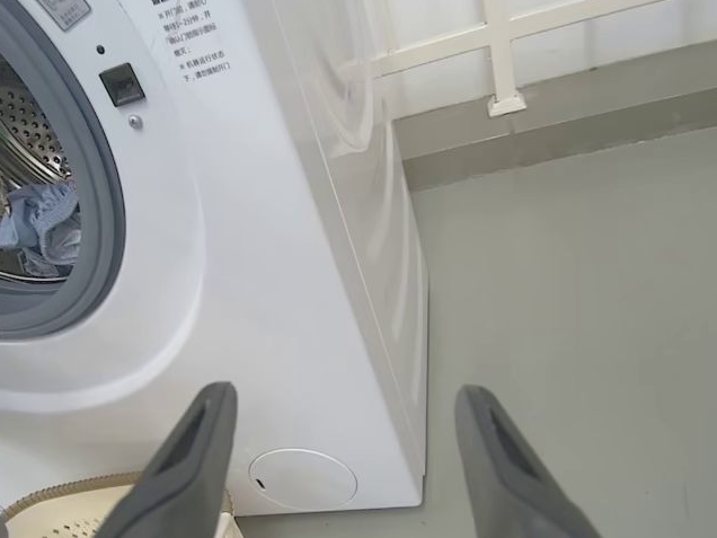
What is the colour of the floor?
Grey
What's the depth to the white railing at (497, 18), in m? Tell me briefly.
Looking through the camera, the white railing at (497, 18) is about 0.983 m away.
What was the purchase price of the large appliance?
Cannot be determined from the photo
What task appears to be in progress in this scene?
Loading or unloading laundry
